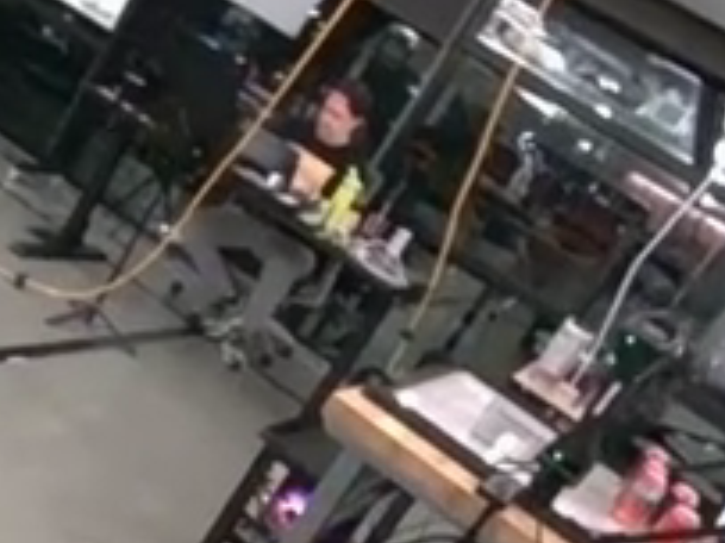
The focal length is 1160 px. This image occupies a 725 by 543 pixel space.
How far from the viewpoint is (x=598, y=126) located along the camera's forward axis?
4.341 metres

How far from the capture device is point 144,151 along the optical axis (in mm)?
4485

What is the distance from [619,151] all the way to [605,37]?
0.394 m

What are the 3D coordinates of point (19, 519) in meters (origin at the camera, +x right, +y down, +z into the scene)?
(-0.852, 0.614, 2.743)

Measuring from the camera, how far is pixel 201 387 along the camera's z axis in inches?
176.88

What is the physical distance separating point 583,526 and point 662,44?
2.569 meters

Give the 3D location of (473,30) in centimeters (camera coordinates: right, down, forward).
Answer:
(35.2, -81.5, 424.4)

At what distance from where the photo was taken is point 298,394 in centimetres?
487.0

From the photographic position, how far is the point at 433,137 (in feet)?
14.384

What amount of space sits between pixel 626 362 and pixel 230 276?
266.0 centimetres

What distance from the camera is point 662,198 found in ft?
14.220

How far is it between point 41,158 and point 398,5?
5.478ft

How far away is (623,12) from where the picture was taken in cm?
430.5

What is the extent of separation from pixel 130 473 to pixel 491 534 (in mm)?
1577

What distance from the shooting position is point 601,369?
2614 millimetres

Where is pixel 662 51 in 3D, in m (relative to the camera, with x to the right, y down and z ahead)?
(0.986, -0.729, 4.303)

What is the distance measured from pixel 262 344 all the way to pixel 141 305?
0.545 meters

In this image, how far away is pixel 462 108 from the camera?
14.355 feet
